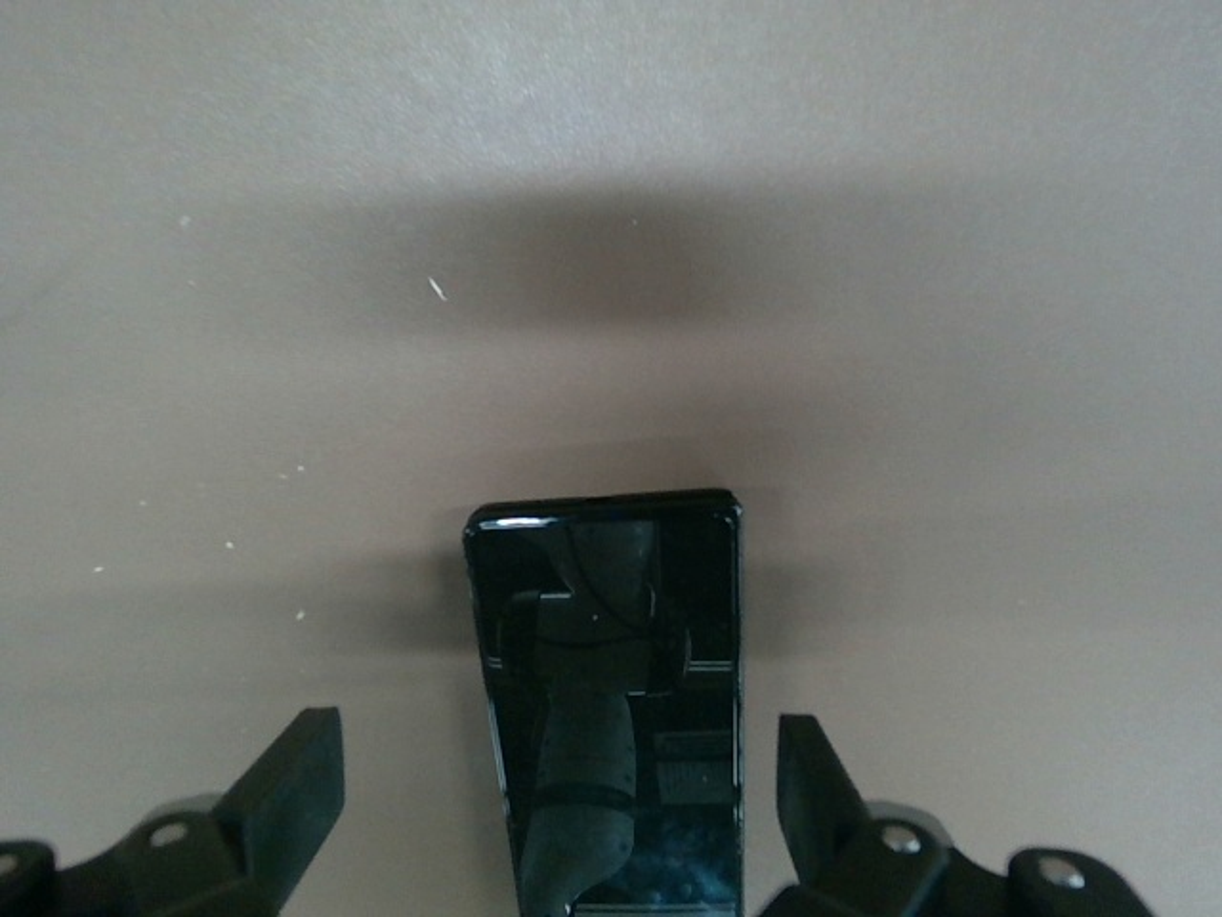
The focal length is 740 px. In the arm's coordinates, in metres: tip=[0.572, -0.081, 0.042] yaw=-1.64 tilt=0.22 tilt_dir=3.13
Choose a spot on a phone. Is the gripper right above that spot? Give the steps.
Phone: pixel (611, 709)
Going straight down, the gripper lands at: (572, 637)
Gap right in the picture ≈ 0.011 m
Gap up in the picture ≈ -0.023 m
Picture right, in the arm's axes = (cos(yaw), sin(yaw)) = (cos(-1.64), sin(-1.64)) = (-0.069, -0.998)
Picture up, in the arm's axes = (-sin(yaw), cos(yaw)) = (0.998, -0.069)
Move = gap right × picture right + gap up × picture up = 0.011 × (-0.069, -0.998) + (-0.023) × (0.998, -0.069) = (-0.024, -0.009) m
New position = tip + move = (0.572, -0.081) + (-0.024, -0.009) = (0.548, -0.090) m
Length of the move = √((-0.024)² + (-0.009)²) = 0.026 m
Lined up (within 0.02 m)? 0.026 ≥ 0.02, so no
